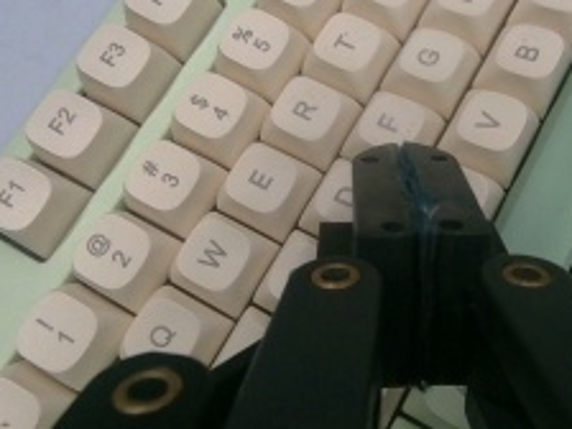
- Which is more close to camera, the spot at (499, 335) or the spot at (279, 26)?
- That would be the spot at (499, 335).
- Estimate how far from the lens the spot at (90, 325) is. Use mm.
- It's about 117 millimetres away.
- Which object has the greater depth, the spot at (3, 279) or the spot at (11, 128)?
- The farther one is the spot at (11, 128).
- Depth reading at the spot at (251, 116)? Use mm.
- Roughly 127 millimetres from the viewpoint.
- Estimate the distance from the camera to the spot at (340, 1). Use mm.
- The spot at (340, 1) sits about 135 millimetres away.
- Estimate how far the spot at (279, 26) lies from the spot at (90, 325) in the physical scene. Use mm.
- About 76 millimetres.
